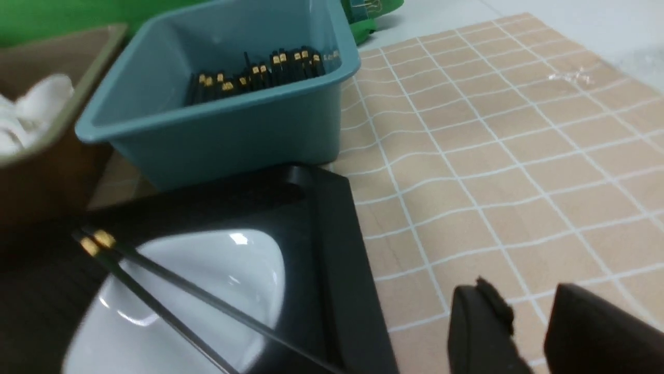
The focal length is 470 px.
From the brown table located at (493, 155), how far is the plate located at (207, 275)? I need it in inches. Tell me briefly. Roughly 9.5 inches.
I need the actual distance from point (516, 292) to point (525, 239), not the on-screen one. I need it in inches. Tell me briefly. It comes to 1.8 inches.
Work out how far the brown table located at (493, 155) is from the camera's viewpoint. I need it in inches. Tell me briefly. I'd estimate 15.2 inches.
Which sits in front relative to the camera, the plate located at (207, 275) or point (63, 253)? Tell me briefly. The plate located at (207, 275) is closer.
